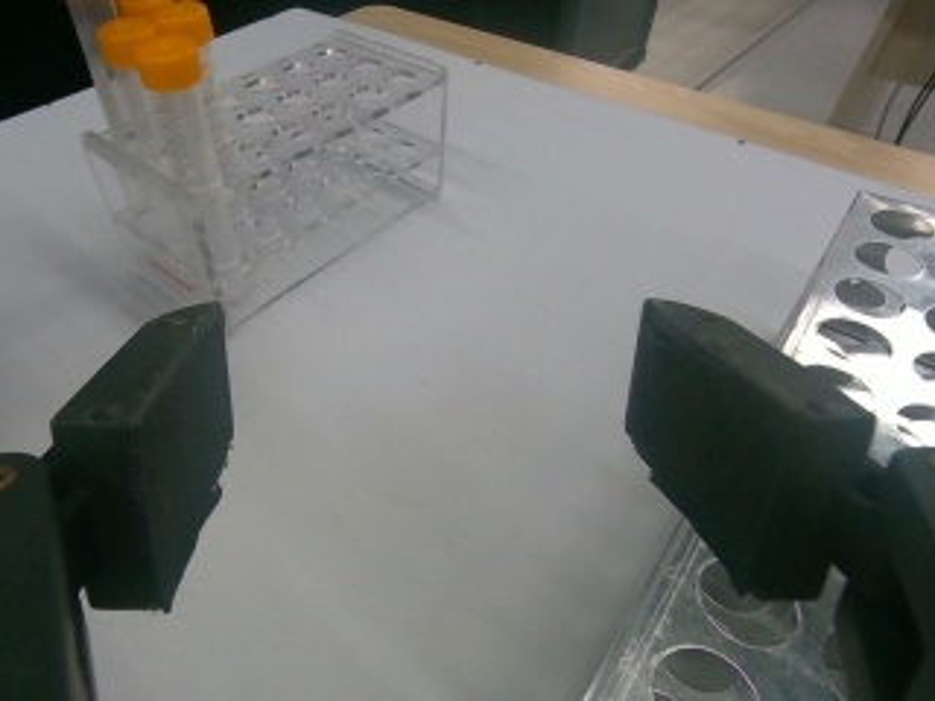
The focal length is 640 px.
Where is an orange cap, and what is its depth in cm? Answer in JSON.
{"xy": [168, 59], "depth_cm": 20.6}
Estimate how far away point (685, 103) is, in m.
0.474
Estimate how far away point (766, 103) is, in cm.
193.6
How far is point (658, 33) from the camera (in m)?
2.344
